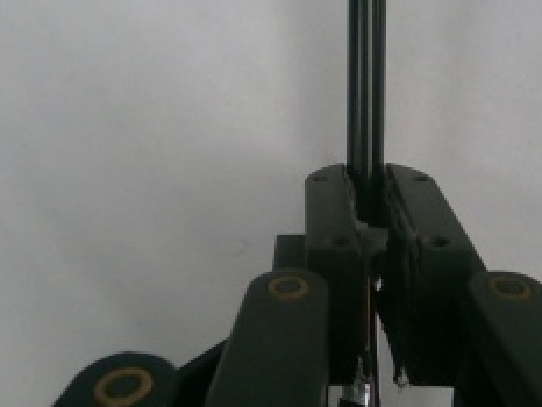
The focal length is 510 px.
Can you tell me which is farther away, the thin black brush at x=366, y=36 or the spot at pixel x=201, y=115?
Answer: the spot at pixel x=201, y=115
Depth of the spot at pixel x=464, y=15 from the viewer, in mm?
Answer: ~128mm
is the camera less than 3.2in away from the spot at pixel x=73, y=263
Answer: nope
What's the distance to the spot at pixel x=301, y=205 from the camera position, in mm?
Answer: ~134mm
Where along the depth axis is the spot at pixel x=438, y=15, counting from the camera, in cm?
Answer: ~12.9cm
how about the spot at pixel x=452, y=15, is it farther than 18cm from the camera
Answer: nope
